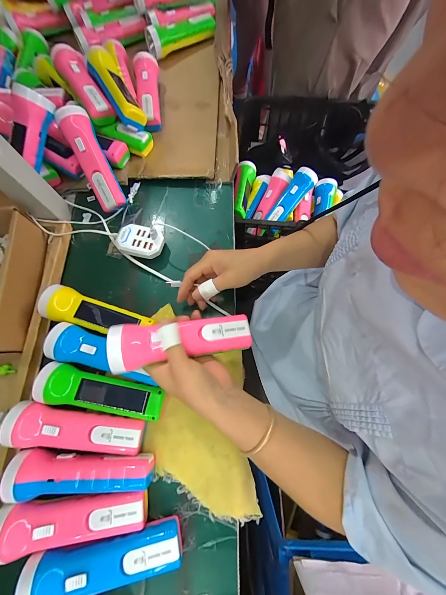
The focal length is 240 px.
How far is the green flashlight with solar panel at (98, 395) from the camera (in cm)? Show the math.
Edges: (33, 381), (162, 402)
Actual span ≈ 17.5 cm
Apparent span = √((162 - 33)² + (402 - 381)²) = 131 px
Depth = focal length × actual span / apparent span = 240 × 17.5 / 131 = 32.1 cm
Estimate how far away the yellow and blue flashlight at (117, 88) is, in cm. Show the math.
Edges: (90, 47), (143, 129)
Actual span ≈ 18.3 cm
Apparent span = √((143 - 90)² + (129 - 47)²) = 98 px
Depth = focal length × actual span / apparent span = 240 × 18.3 / 98 = 44.8 cm
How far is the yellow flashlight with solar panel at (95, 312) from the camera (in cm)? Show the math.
Edges: (41, 293), (152, 324)
Actual span ≈ 17.0 cm
Apparent span = √((152 - 41)² + (324 - 293)²) = 115 px
Depth = focal length × actual span / apparent span = 240 × 17.0 / 115 = 35.5 cm
